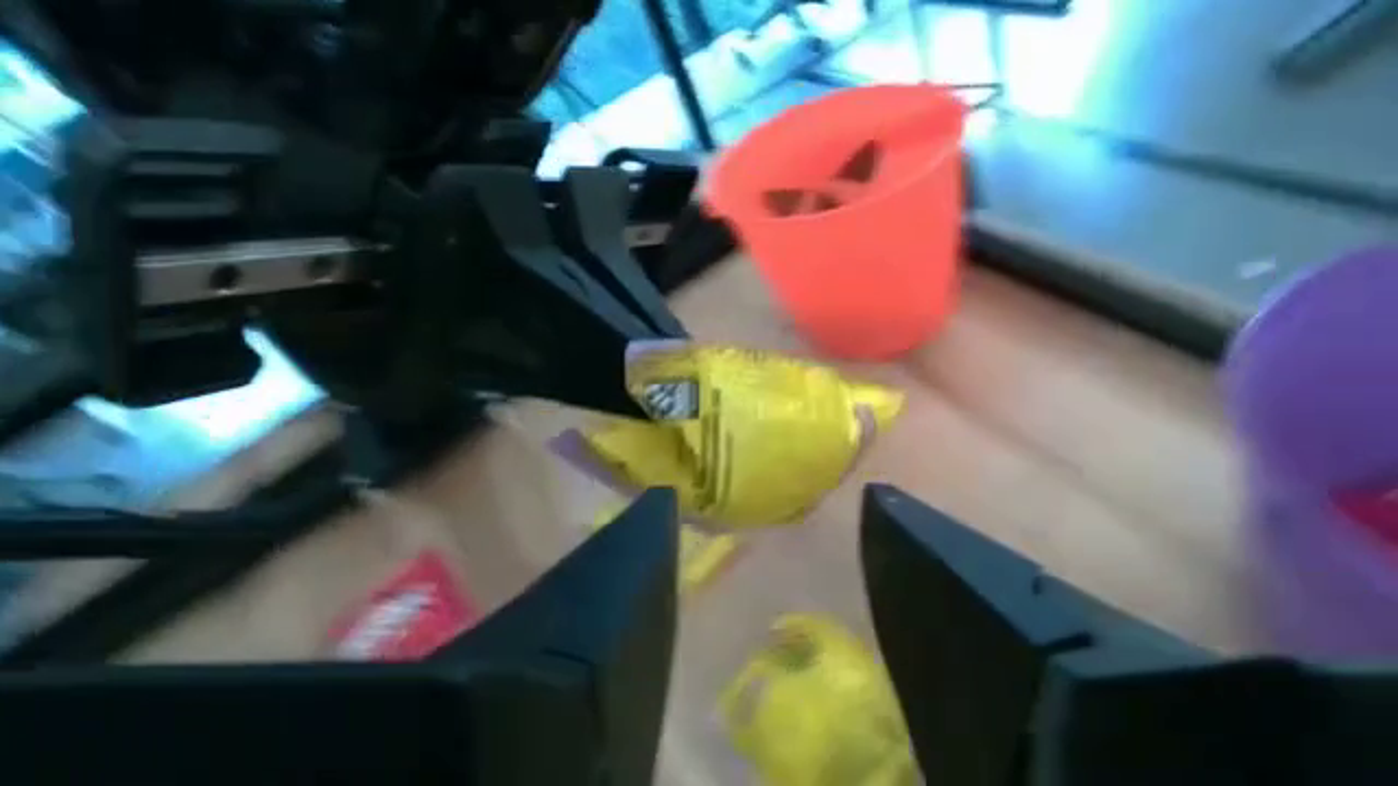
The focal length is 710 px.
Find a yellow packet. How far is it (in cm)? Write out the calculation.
Location: (765, 424)
Endpoints: (717, 520), (759, 352)
Apparent size = sqrt((759 - 717)^2 + (520 - 352)^2) = 173 px
Actual size ≈ 4.0 cm
Depth = focal length * actual size / apparent size = 710 * 4.0 / 173 = 16.4 cm
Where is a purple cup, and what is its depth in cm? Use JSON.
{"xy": [1313, 356], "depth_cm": 23.4}
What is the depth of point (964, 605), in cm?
7.2
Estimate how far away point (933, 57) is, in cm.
275.2
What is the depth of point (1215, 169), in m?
1.733
